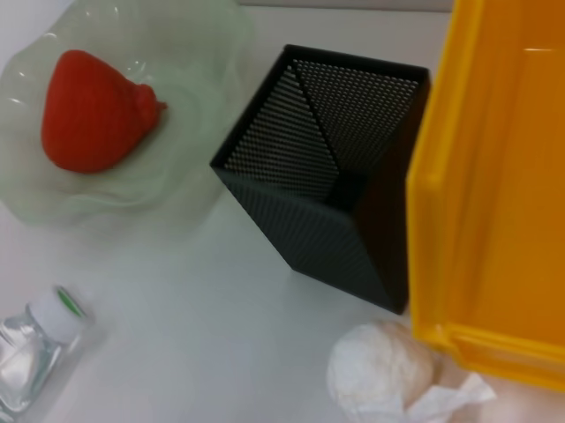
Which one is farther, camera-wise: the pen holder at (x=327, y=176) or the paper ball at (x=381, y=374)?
pen holder
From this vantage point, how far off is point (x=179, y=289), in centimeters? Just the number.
33.2
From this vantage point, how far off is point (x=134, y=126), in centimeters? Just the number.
38.0
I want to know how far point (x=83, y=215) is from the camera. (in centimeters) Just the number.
39.3
